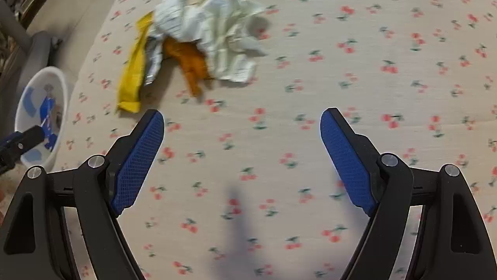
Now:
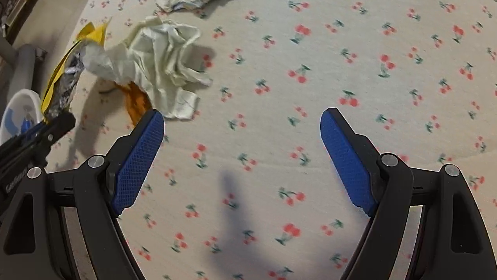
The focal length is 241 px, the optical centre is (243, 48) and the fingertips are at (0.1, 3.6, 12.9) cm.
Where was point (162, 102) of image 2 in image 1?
[221, 64]
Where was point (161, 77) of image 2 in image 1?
[224, 41]
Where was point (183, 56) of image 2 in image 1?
[246, 24]
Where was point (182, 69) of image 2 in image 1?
[243, 36]
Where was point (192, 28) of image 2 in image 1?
[252, 2]
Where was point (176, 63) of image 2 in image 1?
[240, 29]
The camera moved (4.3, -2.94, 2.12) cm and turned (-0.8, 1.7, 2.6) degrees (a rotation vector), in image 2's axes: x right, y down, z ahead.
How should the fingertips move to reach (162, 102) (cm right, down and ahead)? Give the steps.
Same point in image 1: (221, 64)
Lens distortion: too large to triangulate
Depth by eye ~ 18.8 cm
Right of the camera ~ -6.7 cm
Down from the camera ~ 4.4 cm
From the fingertips = (right, down, depth) - fingertips = (-6.7, 4.4, 18.8) - (0.1, 3.6, 12.9) = (-6.8, 0.8, 5.9) cm
Between the fingers? no
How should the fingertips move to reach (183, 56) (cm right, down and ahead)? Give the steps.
Same point in image 1: (246, 24)
Lens distortion: small
Corrected for the turn = (246, 24) rotated by (0.8, -1.7, -2.6) degrees = (238, 21)
Shift in x = 238 - 183 = 55 px
Pixels from centre = 238 - 243 = -5 px
Depth = (focal length * move right - pixels from centre * move ahead) / shift = (241 * 4.3 - (-5) * 2.12) / 55 = (1036.3 - (-10.6)) / 55 = 1046.9 / 55 = 19.0 cm
Right of the camera ~ -4.9 cm
Down from the camera ~ 0.7 cm
From the fingertips = (right, down, depth) - fingertips = (-4.9, 0.7, 19.0) - (0.1, 3.6, 12.9) = (-5.0, -2.9, 6.1) cm
Between the fingers? no
